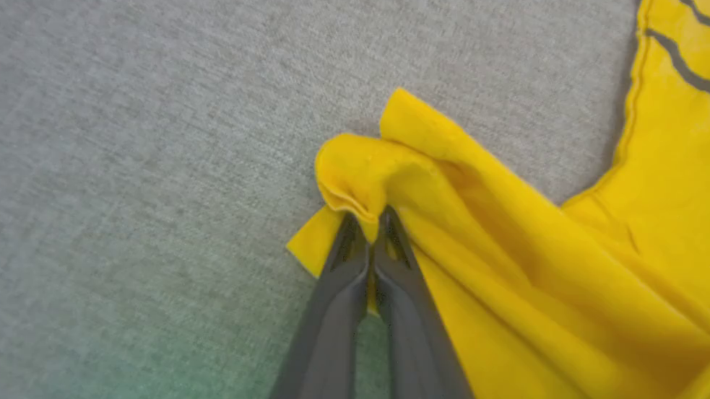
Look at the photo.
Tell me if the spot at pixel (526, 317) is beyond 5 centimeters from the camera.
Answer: yes
